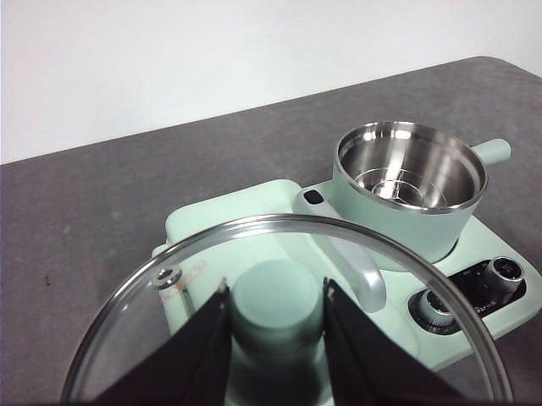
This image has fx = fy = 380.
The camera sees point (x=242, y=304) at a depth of 11.3 cm.
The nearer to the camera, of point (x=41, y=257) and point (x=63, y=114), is point (x=41, y=257).
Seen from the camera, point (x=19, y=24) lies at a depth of 52.4 cm.
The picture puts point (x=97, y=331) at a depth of 15.8 cm.
